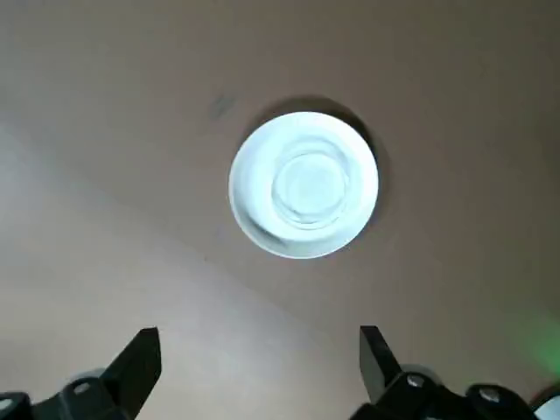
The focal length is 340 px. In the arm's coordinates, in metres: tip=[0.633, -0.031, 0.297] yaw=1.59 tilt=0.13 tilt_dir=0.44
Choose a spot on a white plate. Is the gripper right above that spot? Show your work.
White plate: pixel (304, 179)
Where the gripper would land: (262, 202)
Offset right in the image ≈ 0.053 m
Offset up in the image ≈ 0.028 m
Image right, in the arm's axes = (cos(yaw), sin(yaw)) = (cos(1.59), sin(1.59)) = (-0.019, 1.000)
Image up, in the arm's axes = (-sin(yaw), cos(yaw)) = (-1.000, -0.019)
Move = offset right · image right + offset up · image up = 0.053 · (-0.019, 1.000) + 0.028 · (-1.000, -0.019) = (-0.029, 0.052) m
New position = tip + move = (0.633, -0.031) + (-0.029, 0.052) = (0.604, 0.021) m
Distance to move = √((-0.029)² + 0.052²) = 0.060 m
Lined up (within 0.02 m)? 0.060 ≥ 0.02, so no
